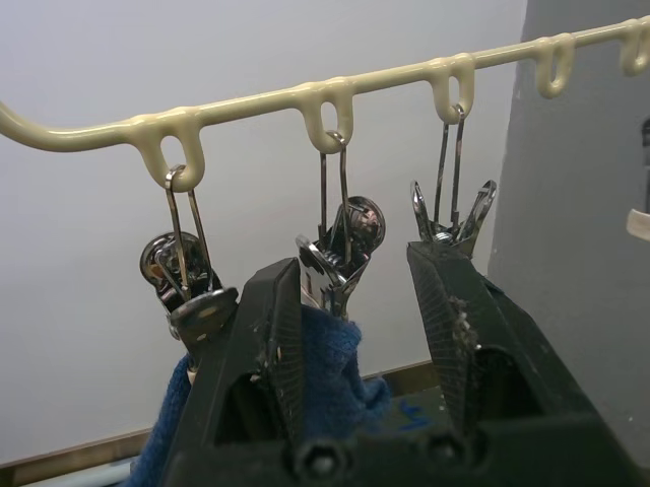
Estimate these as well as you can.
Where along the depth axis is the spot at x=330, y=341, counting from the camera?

approximately 4.4 in

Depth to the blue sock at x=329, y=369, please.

approximately 4.4 in

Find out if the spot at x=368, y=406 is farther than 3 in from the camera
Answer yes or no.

yes

